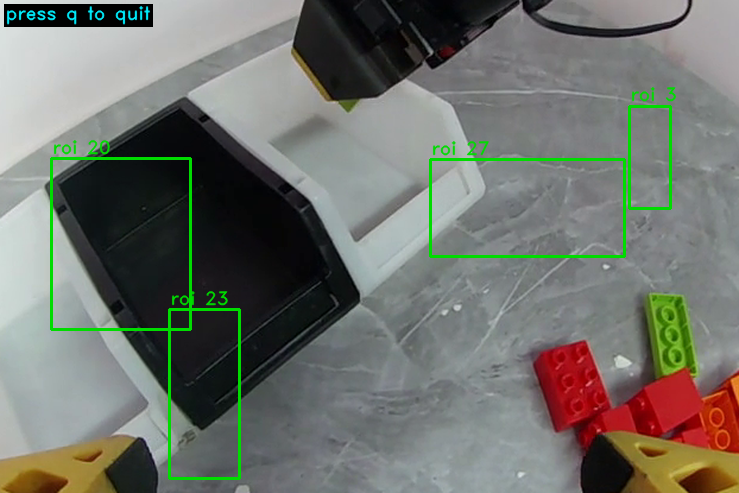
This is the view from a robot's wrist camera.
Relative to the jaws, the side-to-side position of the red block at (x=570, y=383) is 11.4 centimeters to the right.
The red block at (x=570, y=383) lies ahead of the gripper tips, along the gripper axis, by 13.0 centimeters.
